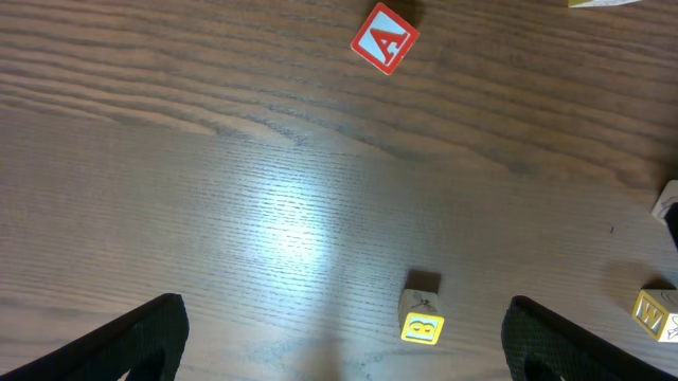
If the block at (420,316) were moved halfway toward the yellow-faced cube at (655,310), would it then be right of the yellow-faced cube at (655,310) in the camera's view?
no

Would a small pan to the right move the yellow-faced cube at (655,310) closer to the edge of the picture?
no

